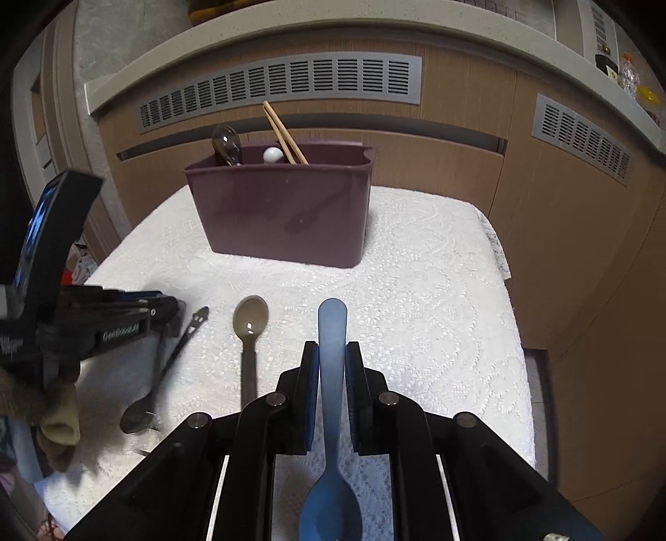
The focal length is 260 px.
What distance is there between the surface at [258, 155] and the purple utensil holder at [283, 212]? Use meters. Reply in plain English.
The distance separating the surface at [258, 155] and the purple utensil holder at [283, 212] is roughly 0.10m.
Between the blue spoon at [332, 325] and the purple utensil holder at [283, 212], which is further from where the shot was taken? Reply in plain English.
Depth comparison of the purple utensil holder at [283, 212] and the blue spoon at [332, 325]: the farther is the purple utensil holder.
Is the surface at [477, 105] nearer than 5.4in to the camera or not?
No
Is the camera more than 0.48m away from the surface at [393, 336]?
No
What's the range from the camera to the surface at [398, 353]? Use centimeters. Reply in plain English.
Relative to the camera, the surface at [398, 353] sits at a depth of 18cm.
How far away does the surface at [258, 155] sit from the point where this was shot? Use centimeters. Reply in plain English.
From where the picture was taken, the surface at [258, 155] is about 26cm away.
